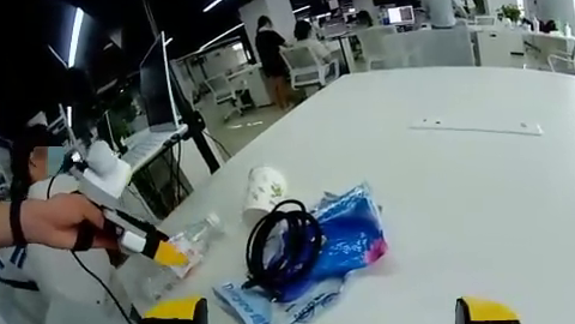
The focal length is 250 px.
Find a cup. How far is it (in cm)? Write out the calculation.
Pixel: (266, 192)
Endpoints: (245, 194), (281, 200)
Size in the image = sqrt((281 - 245)**2 + (200 - 194)**2) = 36 px
True size ~ 5.4 cm
Distance = focal length * true size / size in the image = 250 * 5.4 / 36 = 37.5 cm
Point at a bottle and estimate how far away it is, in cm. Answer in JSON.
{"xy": [197, 238], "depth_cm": 34.6}
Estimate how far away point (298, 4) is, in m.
4.638
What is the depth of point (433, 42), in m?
0.947
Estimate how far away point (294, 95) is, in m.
3.630
